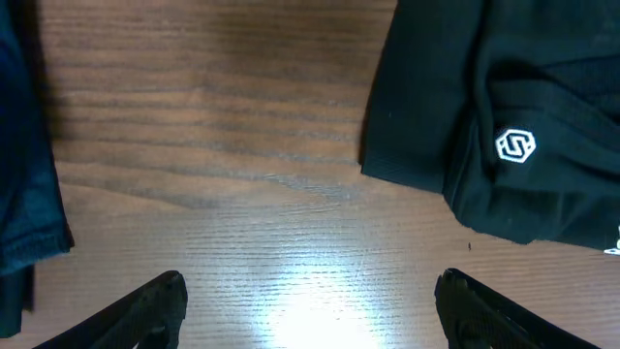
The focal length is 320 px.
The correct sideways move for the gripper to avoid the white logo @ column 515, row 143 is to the left.
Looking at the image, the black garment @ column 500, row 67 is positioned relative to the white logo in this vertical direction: up.
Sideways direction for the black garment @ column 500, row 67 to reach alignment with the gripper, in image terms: left.
